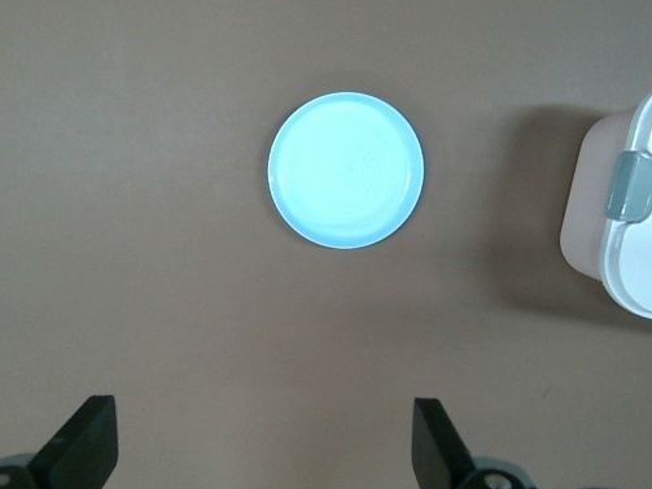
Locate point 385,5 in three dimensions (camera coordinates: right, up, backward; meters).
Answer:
(0.071, 0.286, -0.601)

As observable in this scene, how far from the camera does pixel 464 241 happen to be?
64.1 centimetres

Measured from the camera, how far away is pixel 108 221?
61.4 cm

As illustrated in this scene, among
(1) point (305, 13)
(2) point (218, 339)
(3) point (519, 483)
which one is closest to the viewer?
(3) point (519, 483)

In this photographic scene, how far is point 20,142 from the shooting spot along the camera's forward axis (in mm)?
596

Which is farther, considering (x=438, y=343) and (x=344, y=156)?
(x=438, y=343)

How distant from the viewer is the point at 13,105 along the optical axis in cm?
59.0

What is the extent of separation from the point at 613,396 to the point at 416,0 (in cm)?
56.3

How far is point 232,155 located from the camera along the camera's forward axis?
0.613 meters

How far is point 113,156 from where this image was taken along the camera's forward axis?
60.5 cm

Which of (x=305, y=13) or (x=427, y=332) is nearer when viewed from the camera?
(x=305, y=13)

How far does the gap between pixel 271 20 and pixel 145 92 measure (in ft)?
0.578

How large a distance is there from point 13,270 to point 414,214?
0.513 metres

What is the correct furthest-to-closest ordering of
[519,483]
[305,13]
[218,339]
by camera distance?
[218,339] → [305,13] → [519,483]

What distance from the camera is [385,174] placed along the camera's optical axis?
62.0 centimetres

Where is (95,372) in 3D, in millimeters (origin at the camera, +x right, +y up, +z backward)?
(-301, -167, -637)

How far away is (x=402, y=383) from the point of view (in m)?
0.660

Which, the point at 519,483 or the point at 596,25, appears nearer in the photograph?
the point at 519,483

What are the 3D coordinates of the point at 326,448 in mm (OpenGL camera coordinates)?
(-1, -268, -665)

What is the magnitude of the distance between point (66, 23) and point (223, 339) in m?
0.433

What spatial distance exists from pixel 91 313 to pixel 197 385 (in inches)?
6.52

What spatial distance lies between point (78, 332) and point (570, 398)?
646 mm

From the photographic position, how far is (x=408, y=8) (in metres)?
0.603
